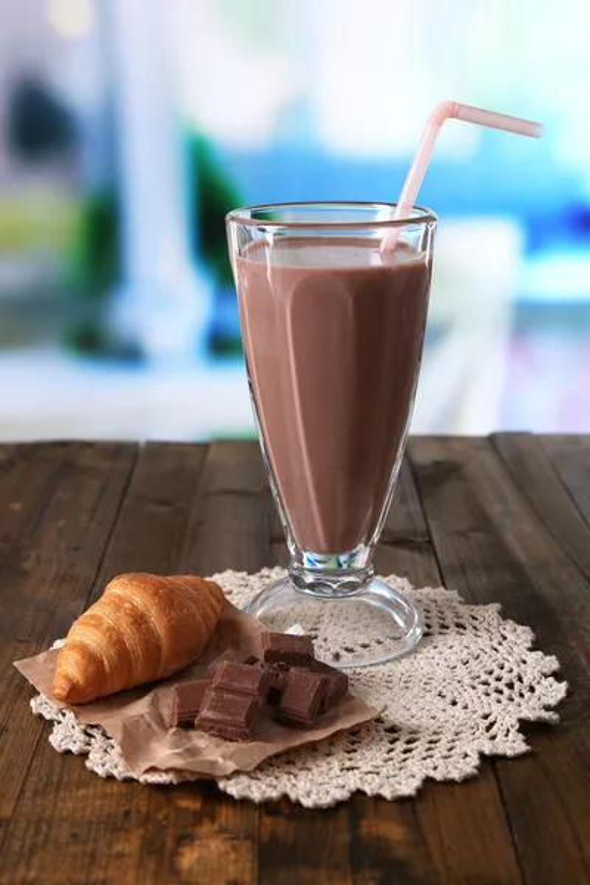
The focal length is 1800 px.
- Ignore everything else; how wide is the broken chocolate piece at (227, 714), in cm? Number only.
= 1.7
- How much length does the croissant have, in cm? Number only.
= 7.7
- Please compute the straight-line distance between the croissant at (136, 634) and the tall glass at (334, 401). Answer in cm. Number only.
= 12.9
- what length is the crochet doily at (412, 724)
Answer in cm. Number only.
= 19.4
